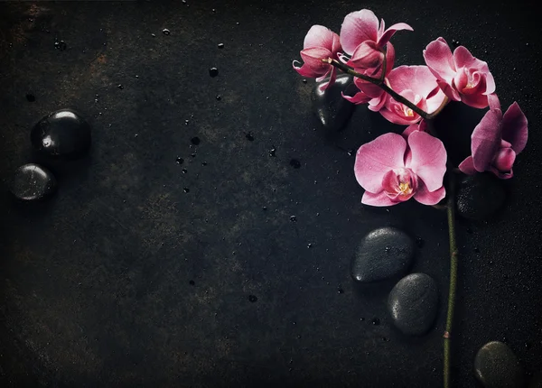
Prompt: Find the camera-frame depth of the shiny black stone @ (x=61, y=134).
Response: About 741 millimeters.

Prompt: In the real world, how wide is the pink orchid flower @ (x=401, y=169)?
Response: About 84 millimeters.

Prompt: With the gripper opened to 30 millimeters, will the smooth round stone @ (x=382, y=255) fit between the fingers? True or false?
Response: false

